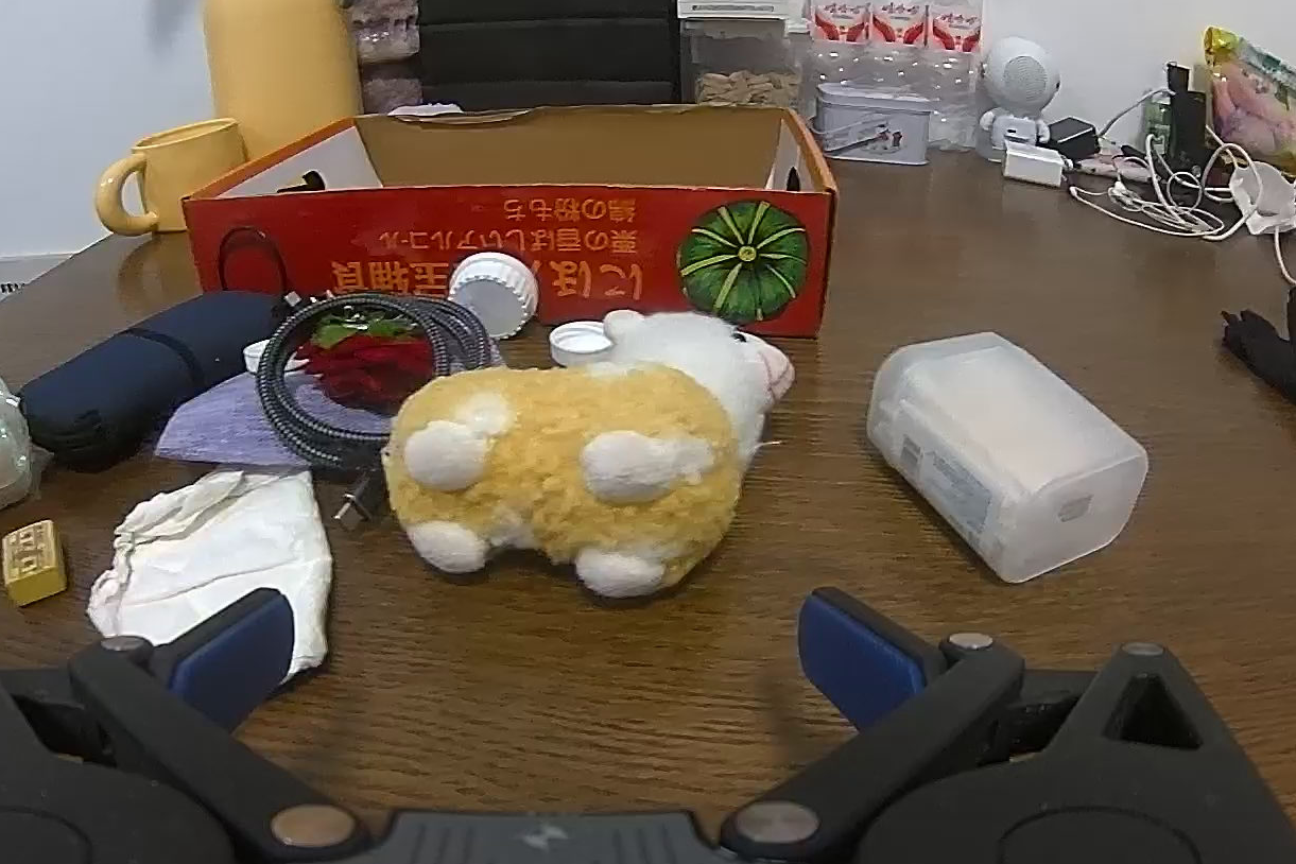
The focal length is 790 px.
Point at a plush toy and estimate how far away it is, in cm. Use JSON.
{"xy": [612, 464], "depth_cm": 19.2}
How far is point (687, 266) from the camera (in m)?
0.346
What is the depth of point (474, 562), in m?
0.219
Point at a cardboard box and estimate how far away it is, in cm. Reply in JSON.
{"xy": [707, 206], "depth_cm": 32.9}
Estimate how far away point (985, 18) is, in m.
0.672
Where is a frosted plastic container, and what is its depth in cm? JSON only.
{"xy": [1025, 469], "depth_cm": 19.6}
